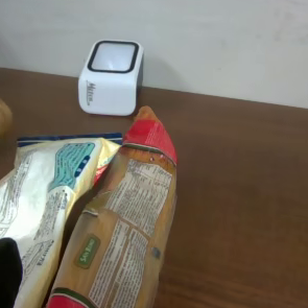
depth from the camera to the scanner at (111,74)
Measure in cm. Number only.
52.9
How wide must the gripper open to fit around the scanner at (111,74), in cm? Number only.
9.4
